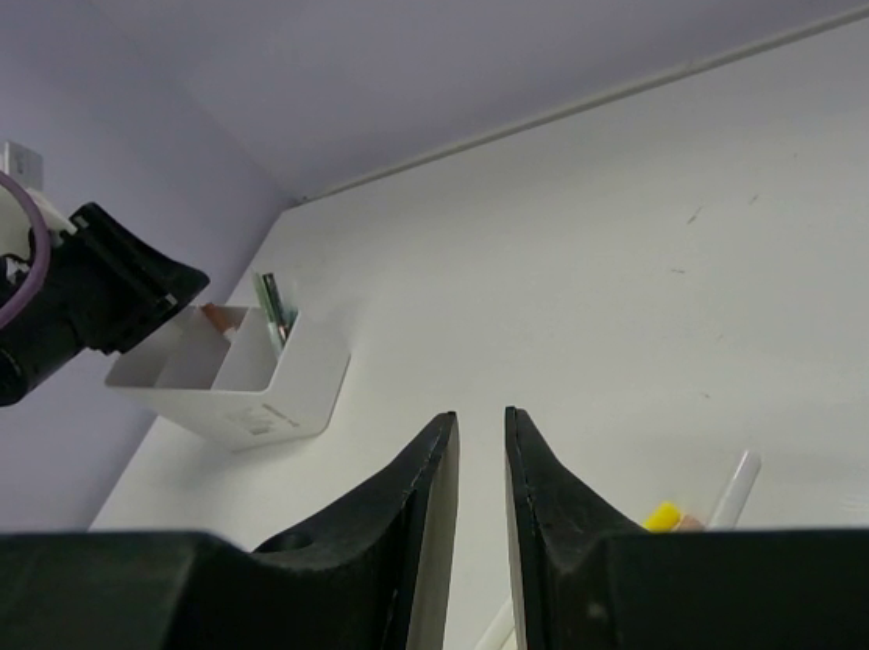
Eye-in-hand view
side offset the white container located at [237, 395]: 21 cm left
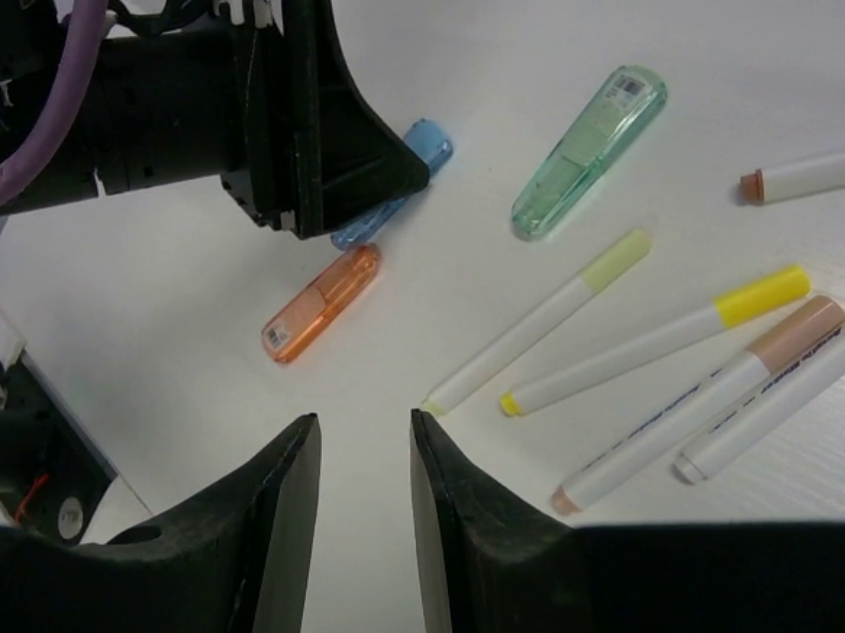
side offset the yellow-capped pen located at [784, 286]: 15 cm right
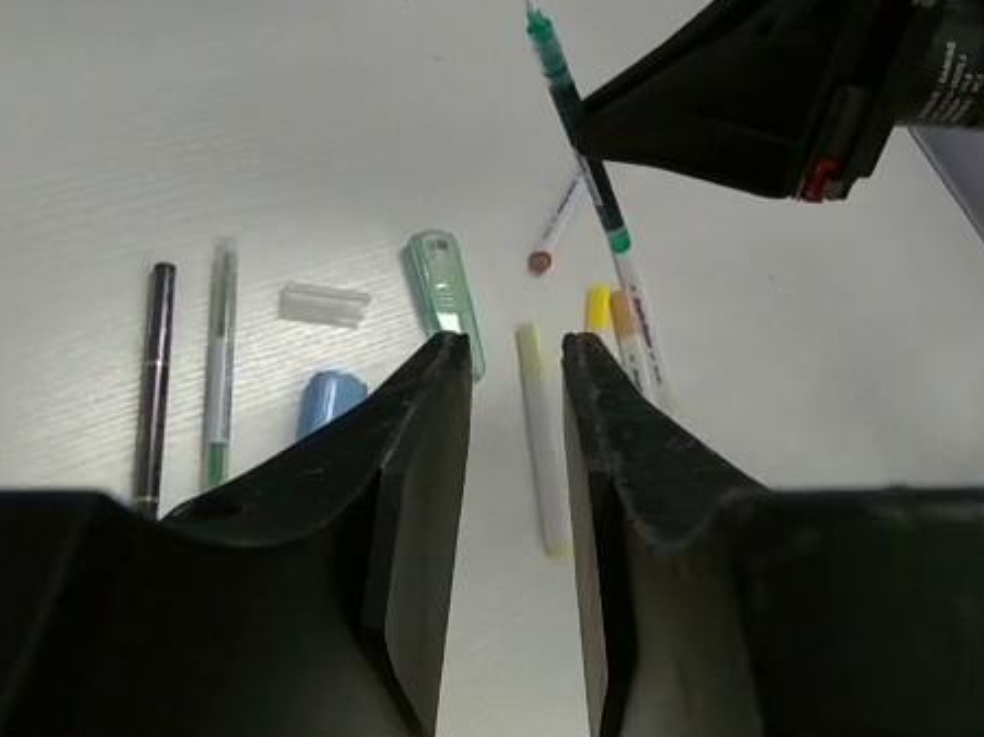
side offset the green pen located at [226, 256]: 14 cm left
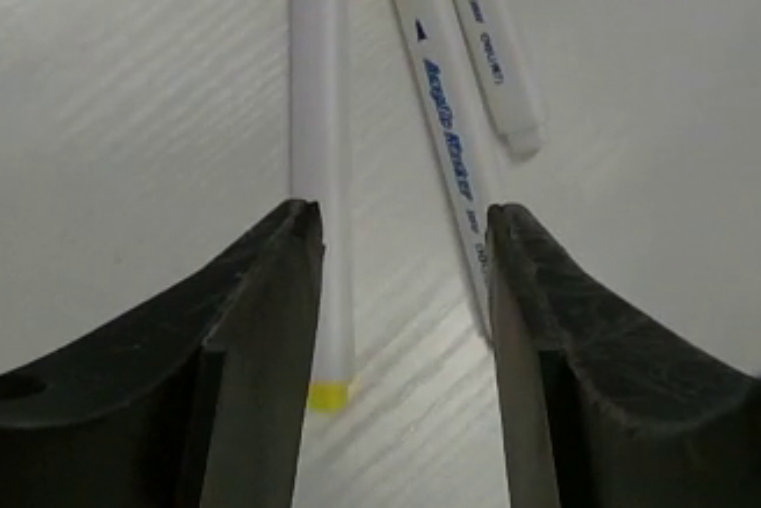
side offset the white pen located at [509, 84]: 2 cm right
